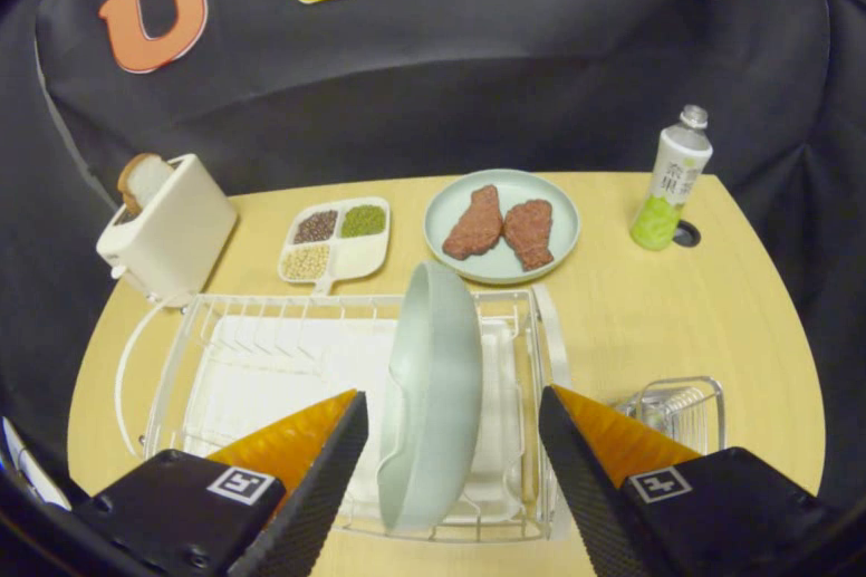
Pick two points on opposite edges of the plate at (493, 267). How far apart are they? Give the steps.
Real span ~ 21.7 cm
Opposite edges: (426, 239), (578, 214)
Span in the image = sqrt((578 - 426)**2 + (239 - 214)**2) = 154 px
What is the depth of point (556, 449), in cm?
11.1
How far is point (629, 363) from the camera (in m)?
0.340
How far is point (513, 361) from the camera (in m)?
0.355
